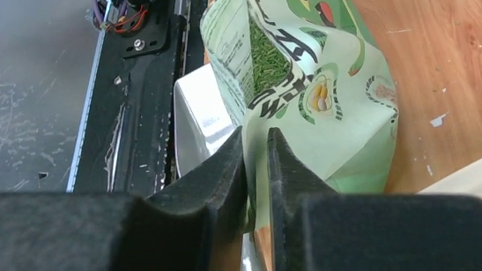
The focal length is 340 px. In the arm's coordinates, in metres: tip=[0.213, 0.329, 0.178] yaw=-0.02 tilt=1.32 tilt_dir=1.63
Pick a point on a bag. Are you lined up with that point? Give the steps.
Bag: at (300, 66)
Going straight down, the gripper lands at: (258, 135)
Error right in the picture ~ 0.019 m
Error up in the picture ~ 0.029 m
Picture right, in the arm's axes = (cos(yaw), sin(yaw)) = (cos(-0.02), sin(-0.02)) = (1.000, -0.020)
Picture up, in the arm's axes = (-sin(yaw), cos(yaw)) = (0.020, 1.000)
Move = error right * picture right + error up * picture up = 0.019 * (1.000, -0.020) + 0.029 * (0.020, 1.000) = (0.020, 0.029) m
New position = tip + move = (0.213, 0.329) + (0.020, 0.029) = (0.233, 0.358) m
Length of the move = sqrt(0.020**2 + 0.029**2) = 0.035 m
Lined up (within 0.02 m)? 0.035 >= 0.02, so no
